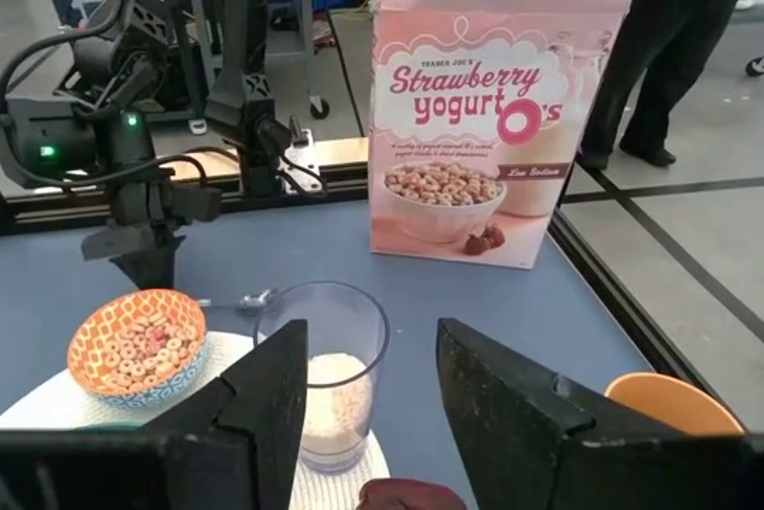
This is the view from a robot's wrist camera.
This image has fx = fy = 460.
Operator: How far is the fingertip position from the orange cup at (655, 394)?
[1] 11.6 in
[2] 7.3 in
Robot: 1
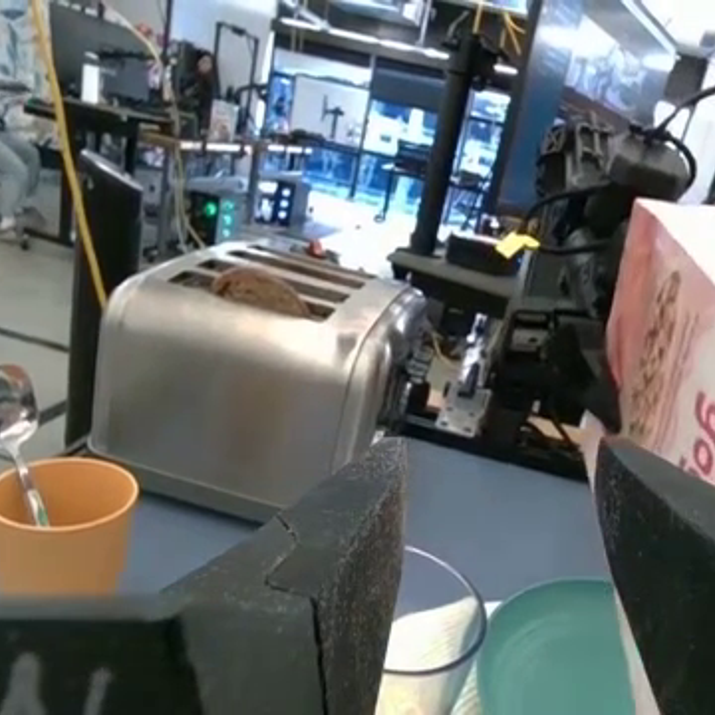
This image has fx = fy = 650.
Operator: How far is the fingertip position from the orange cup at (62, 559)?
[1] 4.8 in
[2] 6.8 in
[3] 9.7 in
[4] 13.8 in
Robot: 4
